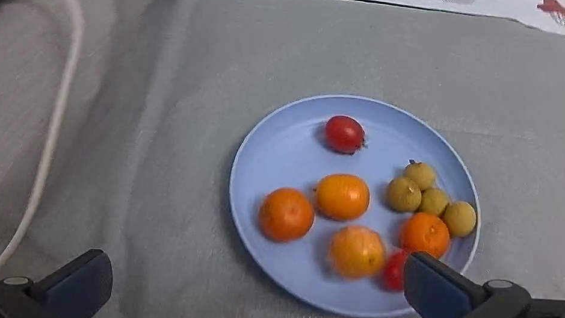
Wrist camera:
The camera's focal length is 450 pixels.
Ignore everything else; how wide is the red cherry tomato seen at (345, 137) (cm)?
3.3

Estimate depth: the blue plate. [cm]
35.6

